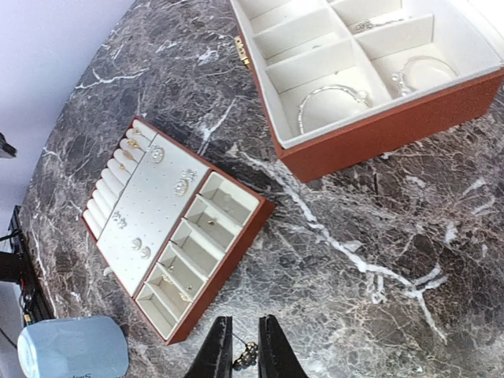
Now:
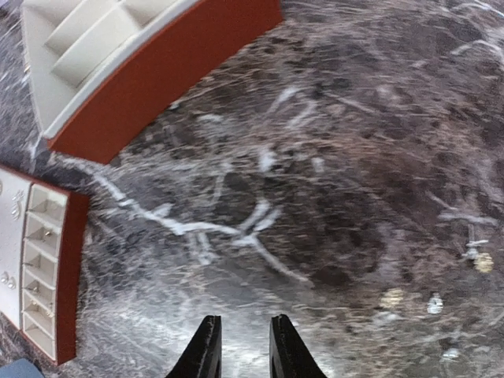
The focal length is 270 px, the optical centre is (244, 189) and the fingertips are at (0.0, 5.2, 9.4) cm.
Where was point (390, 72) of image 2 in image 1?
out of view
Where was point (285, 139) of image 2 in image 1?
[467, 222]
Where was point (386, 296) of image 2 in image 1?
[489, 366]
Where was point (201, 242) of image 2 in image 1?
[377, 283]
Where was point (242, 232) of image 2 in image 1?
[413, 286]
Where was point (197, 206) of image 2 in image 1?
[384, 253]
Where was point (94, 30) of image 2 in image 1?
[319, 51]
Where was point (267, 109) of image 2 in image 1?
[461, 192]
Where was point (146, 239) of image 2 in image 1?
[325, 265]
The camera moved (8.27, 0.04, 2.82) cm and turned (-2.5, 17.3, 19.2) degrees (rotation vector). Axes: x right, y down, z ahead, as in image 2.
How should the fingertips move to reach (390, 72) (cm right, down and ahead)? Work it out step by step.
In image 1: out of view, so can't triangulate
Depth ≈ 14.7 cm
Right of the camera ≈ 9.6 cm
Down from the camera ≈ -7.6 cm
From the fingertips = (right, down, depth) − fingertips = (9.6, -7.6, 14.7) − (0.0, 5.2, 9.4) = (9.6, -12.8, 5.3) cm
Between the fingers? no
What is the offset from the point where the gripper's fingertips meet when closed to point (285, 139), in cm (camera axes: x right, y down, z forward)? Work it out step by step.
In image 1: (467, 222)
Lens distortion: too large to triangulate
Depth ≈ 15.9 cm
Right of the camera = (x − centre x) × depth / focal length = (285 − 244) × 15.9 / 270 = 2.4 cm
Down from the camera = (y − centre y) × depth / focal length = (139 − 189) × 15.9 / 270 = -2.9 cm
From the fingertips = (right, down, depth) − fingertips = (2.4, -2.9, 15.9) − (0.0, 5.2, 9.4) = (2.4, -8.1, 6.5) cm
Between the fingers? no
